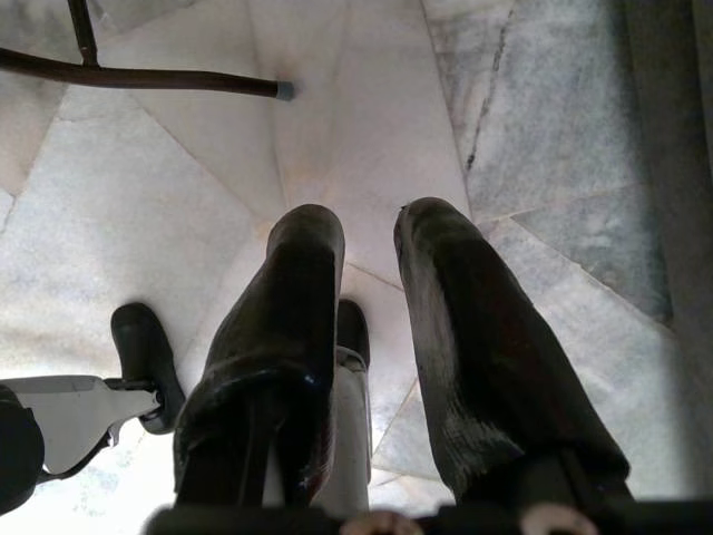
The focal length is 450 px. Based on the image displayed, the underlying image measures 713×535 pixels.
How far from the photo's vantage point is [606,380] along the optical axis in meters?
0.666

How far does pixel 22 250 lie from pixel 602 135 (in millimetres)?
878

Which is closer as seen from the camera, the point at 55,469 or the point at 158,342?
the point at 55,469

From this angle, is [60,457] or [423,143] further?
[423,143]

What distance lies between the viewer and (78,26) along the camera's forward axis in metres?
0.614

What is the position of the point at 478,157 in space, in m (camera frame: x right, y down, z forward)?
(0.185, -0.147, 0.650)

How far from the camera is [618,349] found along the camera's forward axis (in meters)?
0.663

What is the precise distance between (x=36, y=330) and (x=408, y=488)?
61.5 cm

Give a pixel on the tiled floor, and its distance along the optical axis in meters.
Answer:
[535,134], 0.652 meters

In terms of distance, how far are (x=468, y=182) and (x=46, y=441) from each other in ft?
1.889

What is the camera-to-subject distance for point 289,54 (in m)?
0.645

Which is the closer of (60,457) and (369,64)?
(60,457)

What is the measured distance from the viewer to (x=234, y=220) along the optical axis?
0.657 metres

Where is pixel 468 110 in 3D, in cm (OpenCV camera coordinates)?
(16.9, -21.5, 64.6)

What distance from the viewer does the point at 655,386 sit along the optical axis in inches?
26.16

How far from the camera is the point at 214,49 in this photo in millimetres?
644

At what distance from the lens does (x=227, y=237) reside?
2.160ft
